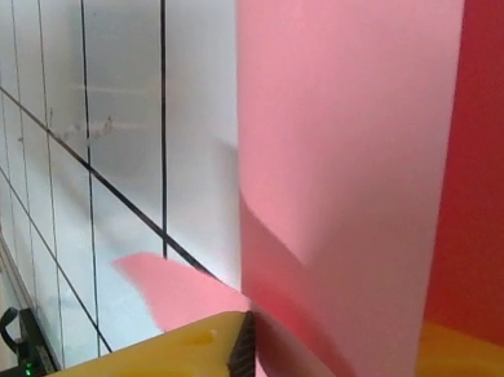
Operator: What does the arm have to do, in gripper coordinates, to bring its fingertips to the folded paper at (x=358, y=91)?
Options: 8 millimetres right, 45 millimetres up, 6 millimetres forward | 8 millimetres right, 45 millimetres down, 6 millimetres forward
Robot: 8 millimetres right, 45 millimetres up, 6 millimetres forward
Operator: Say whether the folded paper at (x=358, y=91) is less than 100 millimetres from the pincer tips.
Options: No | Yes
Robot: Yes
